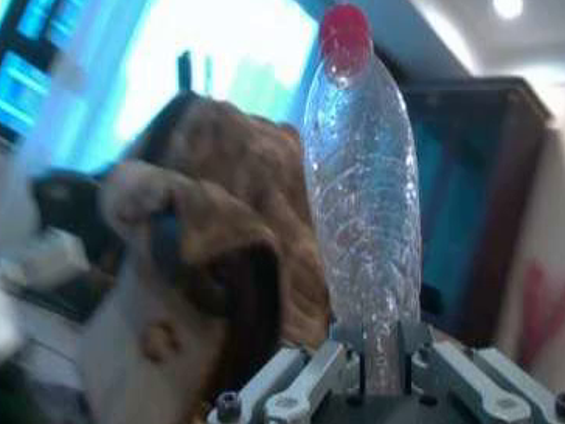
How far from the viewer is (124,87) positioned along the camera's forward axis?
3.708m

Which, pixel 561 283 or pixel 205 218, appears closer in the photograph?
pixel 205 218

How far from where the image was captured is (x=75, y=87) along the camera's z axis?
356.8 cm

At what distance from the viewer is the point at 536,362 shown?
2786 mm

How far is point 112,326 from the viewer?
183.5 cm

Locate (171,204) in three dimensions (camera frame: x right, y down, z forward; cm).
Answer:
(-27.7, -1.8, 133.9)

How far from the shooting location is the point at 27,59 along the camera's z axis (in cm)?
341.4

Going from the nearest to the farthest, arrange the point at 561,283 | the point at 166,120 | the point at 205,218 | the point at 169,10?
the point at 205,218 < the point at 166,120 < the point at 561,283 < the point at 169,10

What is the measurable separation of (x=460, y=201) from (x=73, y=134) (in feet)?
8.658

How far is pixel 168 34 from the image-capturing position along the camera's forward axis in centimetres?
379.9

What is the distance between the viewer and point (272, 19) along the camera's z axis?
4.148m

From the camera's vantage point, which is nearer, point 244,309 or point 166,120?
point 244,309

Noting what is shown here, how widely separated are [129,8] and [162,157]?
1998 mm

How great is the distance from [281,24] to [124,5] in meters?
1.225

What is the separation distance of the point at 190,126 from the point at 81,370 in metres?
0.744

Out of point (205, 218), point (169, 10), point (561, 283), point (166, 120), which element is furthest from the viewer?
point (169, 10)

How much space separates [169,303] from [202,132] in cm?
54.5

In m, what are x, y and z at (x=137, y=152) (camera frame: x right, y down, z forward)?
(-0.537, -0.171, 1.980)

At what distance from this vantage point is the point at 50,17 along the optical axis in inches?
135.18

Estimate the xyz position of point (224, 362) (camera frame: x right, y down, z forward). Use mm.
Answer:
(-139, 277, 1298)

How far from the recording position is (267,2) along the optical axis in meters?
4.108

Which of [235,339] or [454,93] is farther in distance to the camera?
[454,93]

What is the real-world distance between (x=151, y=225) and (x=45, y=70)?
8.073 feet
